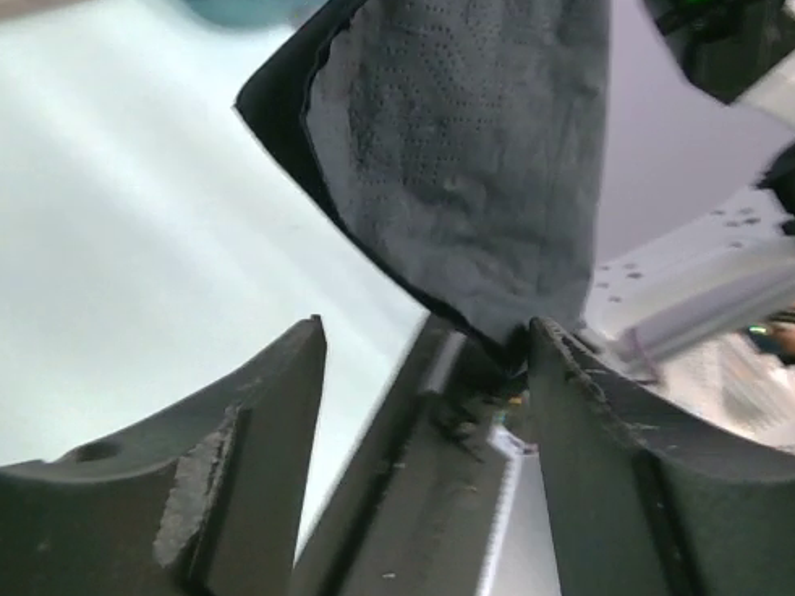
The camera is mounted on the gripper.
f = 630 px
How far ahead of the fingertips is the black napkin at (471, 106), measured along the gripper's pointing direction? 3.2 cm
Do I correct left or right to get aligned with the black napkin at (471, 106)? right
